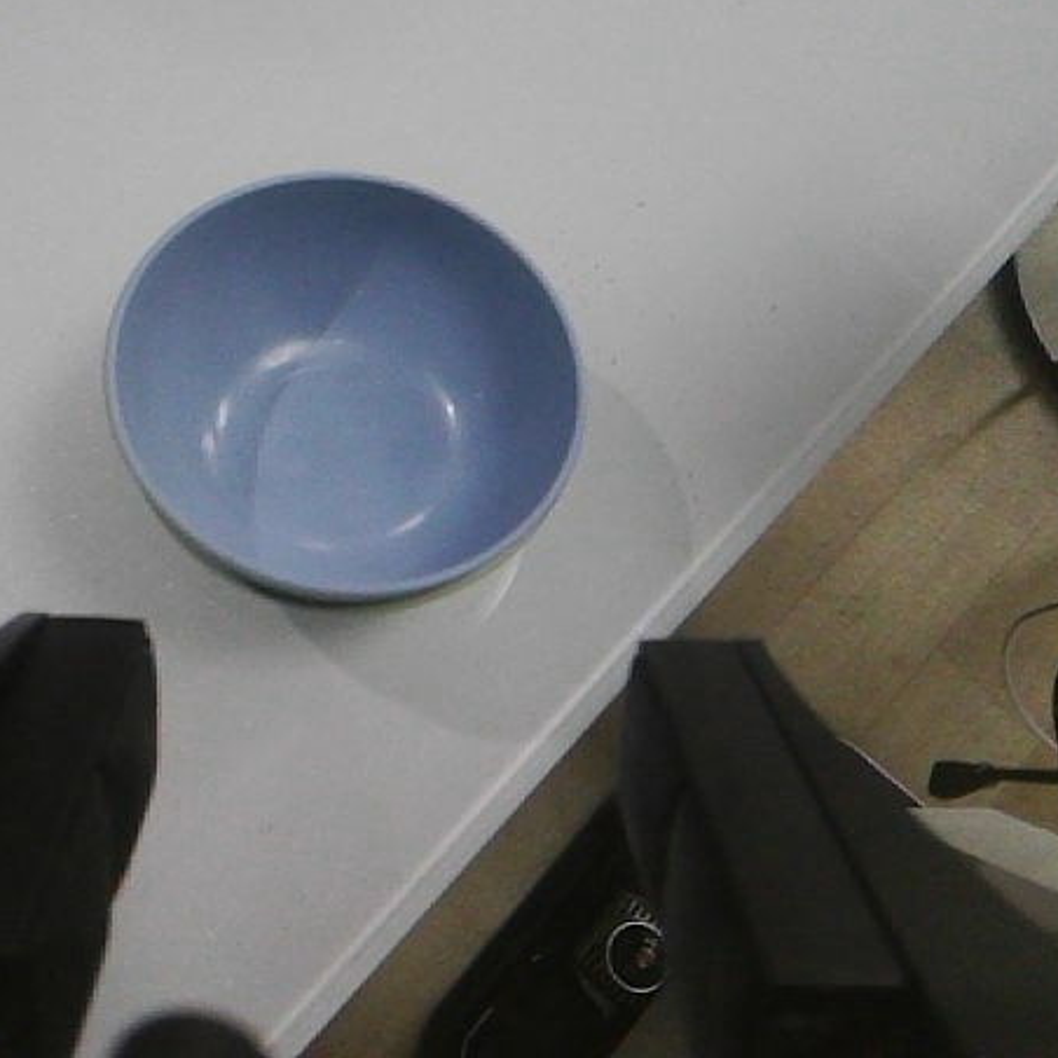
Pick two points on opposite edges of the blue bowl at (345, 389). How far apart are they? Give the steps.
Physical size ~ 13.0 cm
Opposite edges: (108, 388), (579, 388)
Size in the image = 579 - 108 = 471 px
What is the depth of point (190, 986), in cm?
32.9
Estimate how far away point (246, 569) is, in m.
0.288
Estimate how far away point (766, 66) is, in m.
0.449
